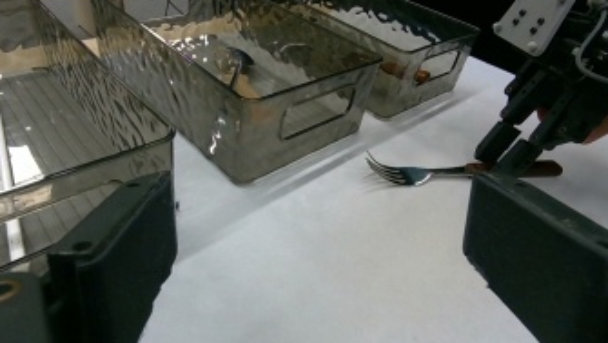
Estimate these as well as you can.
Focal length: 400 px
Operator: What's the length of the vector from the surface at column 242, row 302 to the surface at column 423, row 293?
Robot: 115 millimetres.
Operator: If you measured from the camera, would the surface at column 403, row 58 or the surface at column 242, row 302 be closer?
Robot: The surface at column 242, row 302.
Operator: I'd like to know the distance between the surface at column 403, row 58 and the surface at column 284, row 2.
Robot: 166 millimetres.
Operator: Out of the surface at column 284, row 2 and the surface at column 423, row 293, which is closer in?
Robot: The surface at column 423, row 293.
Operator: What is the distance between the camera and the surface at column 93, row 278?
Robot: 63 millimetres.
